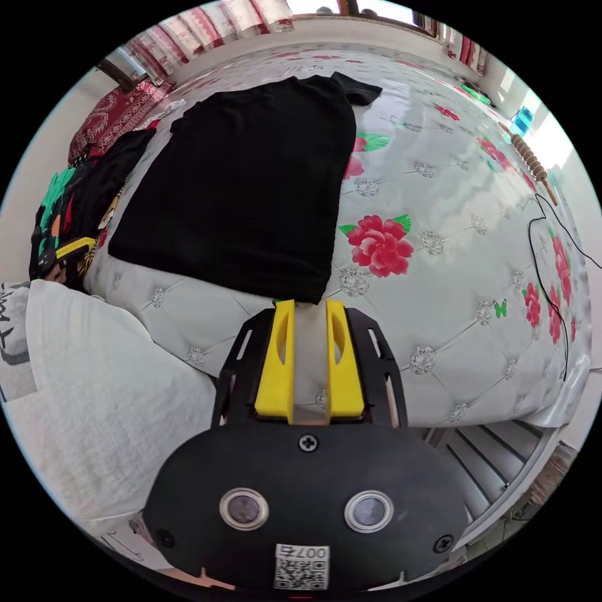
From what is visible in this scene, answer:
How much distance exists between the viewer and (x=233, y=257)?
262mm

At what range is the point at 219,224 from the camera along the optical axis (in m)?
0.27

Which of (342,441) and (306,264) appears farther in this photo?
(306,264)

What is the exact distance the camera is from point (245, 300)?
256 mm

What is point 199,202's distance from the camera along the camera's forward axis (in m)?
0.28

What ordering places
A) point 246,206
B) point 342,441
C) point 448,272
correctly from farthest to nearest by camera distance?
point 246,206 > point 448,272 > point 342,441

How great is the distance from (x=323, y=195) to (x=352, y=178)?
0.07 m

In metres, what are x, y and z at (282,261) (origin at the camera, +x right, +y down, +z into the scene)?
(-0.027, -0.065, 0.250)

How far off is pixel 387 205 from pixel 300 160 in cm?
17.4

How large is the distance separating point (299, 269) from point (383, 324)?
139mm

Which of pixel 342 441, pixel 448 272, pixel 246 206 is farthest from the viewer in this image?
pixel 246 206

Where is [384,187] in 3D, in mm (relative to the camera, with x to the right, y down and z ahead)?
(141, -199, 238)

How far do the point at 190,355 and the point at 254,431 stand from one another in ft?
0.98

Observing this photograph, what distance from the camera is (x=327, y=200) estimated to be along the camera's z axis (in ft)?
0.82

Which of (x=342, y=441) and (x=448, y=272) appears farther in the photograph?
(x=448, y=272)

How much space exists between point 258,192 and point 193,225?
14.0 cm

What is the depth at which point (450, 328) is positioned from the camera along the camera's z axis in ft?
0.67

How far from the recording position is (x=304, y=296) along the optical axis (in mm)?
242

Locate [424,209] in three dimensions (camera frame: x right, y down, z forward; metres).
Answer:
(0.207, -0.162, 0.224)

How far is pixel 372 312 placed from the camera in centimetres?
22.7

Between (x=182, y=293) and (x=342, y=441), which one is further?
(x=182, y=293)

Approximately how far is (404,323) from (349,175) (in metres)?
0.26

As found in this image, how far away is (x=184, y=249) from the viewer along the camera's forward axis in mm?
279
